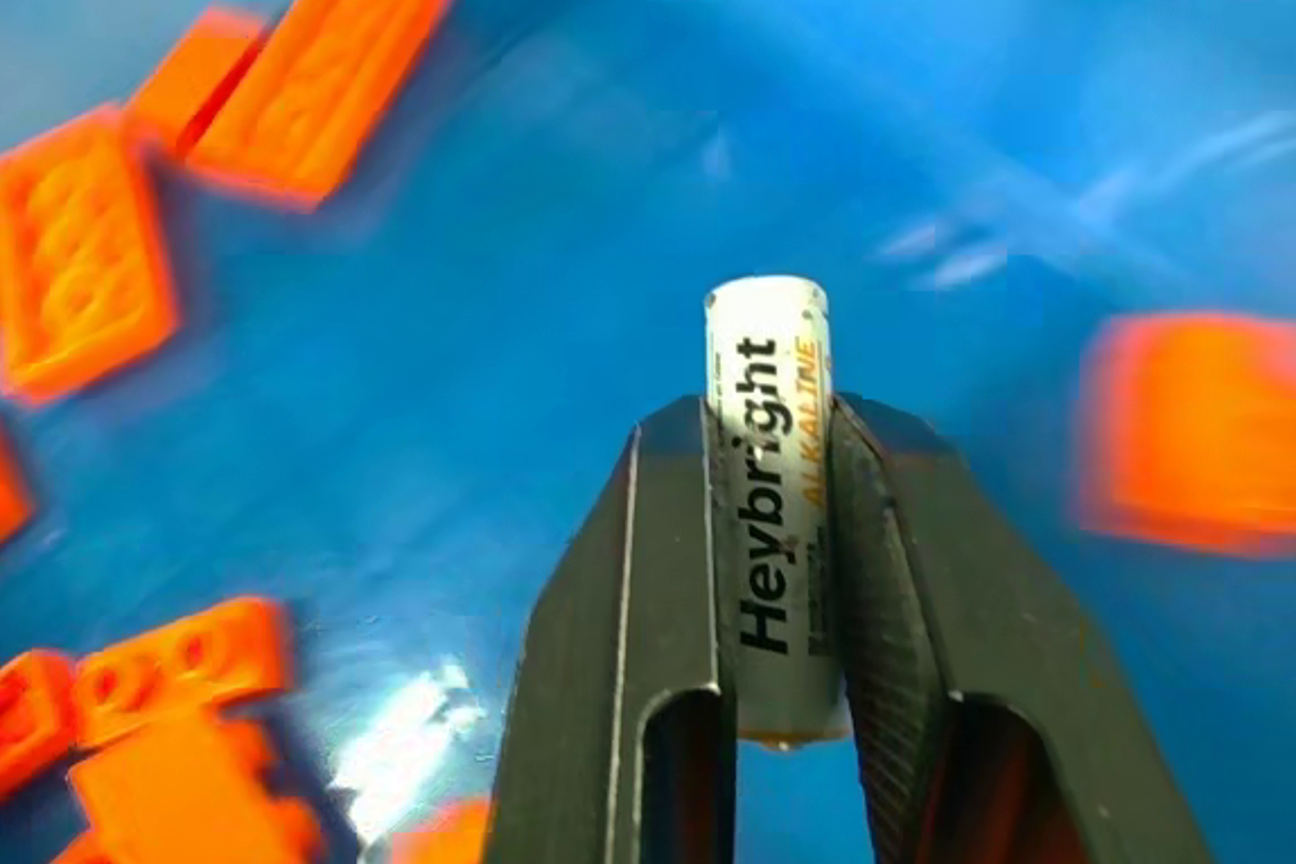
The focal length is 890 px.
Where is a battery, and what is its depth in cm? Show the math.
Position in the image: (768, 339)
Edges: (764, 278), (786, 745)
Apparent span = √((786 − 764)² + (745 − 278)²) = 468 px
True span ≈ 4.8 cm
Distance = focal length × true span / apparent span = 890 × 4.8 / 468 = 9.1 cm
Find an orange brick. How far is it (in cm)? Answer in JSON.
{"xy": [82, 285], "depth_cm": 17.7}
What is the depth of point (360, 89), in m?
0.190
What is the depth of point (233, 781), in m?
0.131
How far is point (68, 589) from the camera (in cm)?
16.0
